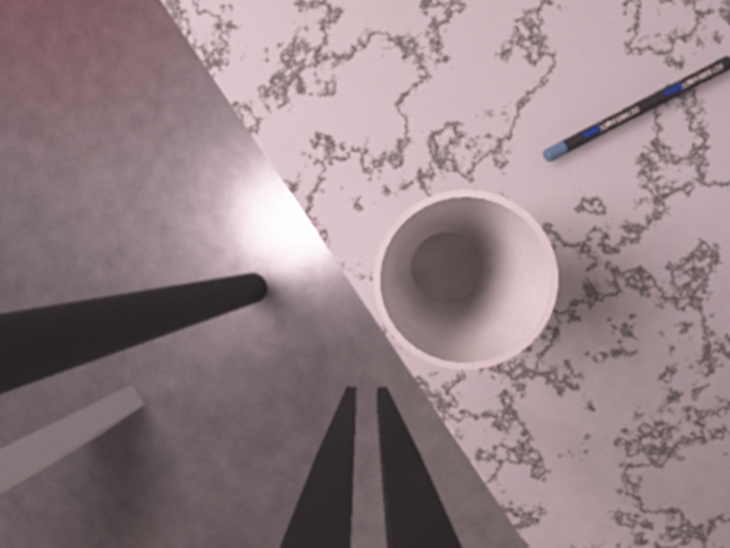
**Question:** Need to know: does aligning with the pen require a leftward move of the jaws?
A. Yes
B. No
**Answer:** B

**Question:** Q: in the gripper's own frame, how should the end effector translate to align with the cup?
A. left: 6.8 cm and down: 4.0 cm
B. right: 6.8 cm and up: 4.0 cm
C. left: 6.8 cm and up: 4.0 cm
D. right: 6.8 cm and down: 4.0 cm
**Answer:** B

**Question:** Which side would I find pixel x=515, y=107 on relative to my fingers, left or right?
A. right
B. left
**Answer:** A

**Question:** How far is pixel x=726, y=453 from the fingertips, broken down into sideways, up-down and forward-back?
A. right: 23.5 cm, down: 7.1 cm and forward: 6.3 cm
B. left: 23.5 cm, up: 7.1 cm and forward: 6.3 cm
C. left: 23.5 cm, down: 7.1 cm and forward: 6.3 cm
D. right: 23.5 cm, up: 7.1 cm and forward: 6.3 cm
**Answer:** A

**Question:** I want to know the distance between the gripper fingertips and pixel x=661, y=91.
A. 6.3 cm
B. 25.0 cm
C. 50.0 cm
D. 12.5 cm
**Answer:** B

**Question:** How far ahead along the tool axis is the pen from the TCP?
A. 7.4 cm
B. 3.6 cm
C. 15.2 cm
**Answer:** A

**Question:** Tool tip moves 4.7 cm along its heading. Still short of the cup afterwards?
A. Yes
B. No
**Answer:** A

